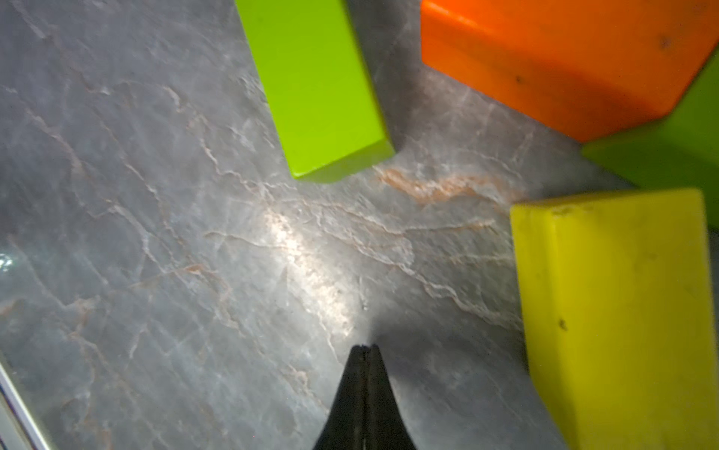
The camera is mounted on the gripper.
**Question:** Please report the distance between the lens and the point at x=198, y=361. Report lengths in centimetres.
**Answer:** 12.4 centimetres

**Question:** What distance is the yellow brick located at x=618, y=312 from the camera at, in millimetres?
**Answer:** 56 millimetres

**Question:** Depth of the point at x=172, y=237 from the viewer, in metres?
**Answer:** 0.122 metres

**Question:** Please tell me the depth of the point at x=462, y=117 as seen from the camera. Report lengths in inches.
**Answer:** 3.5 inches

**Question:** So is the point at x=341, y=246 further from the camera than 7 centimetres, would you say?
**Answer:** yep

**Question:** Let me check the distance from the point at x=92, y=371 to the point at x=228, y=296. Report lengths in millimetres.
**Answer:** 105 millimetres

